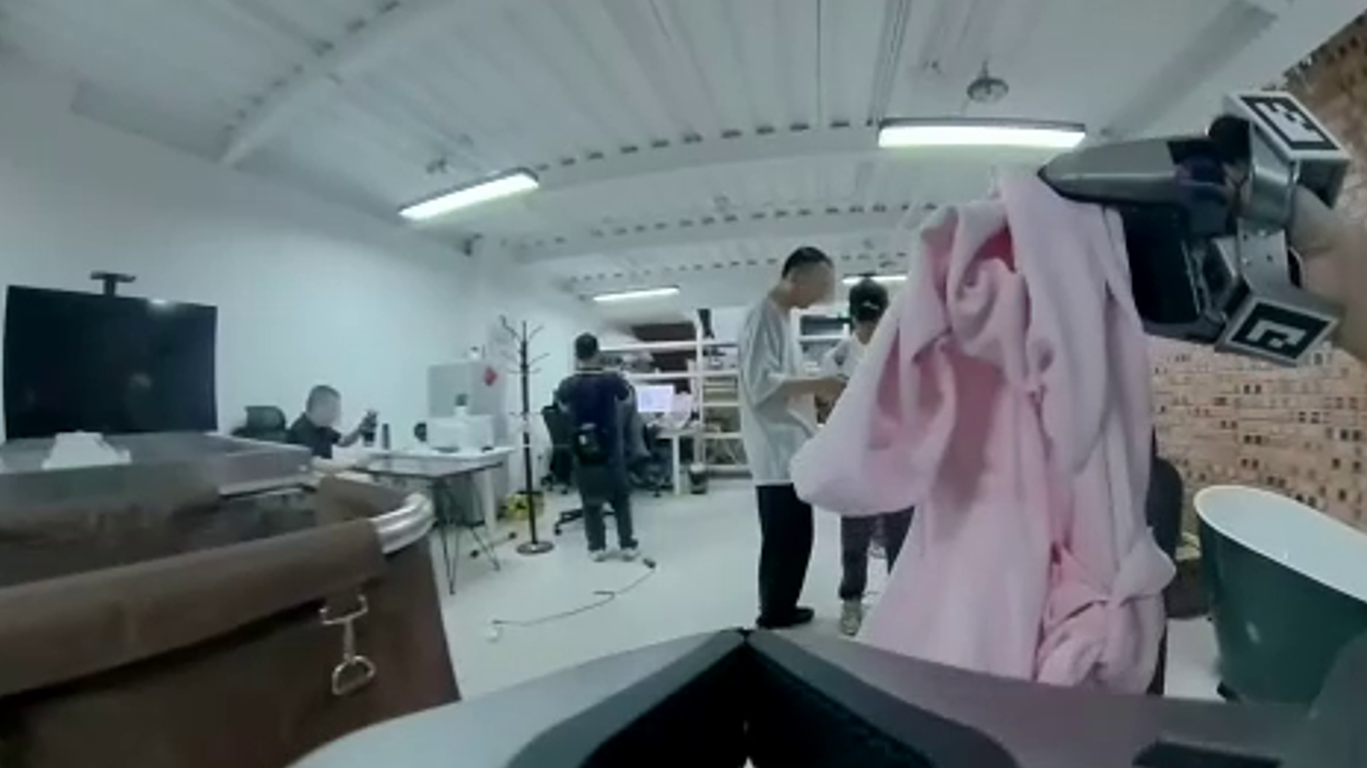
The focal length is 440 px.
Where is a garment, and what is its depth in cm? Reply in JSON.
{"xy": [777, 425], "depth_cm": 174.5}
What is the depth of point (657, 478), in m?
4.962
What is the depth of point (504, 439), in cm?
341.4
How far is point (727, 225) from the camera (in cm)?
433.6
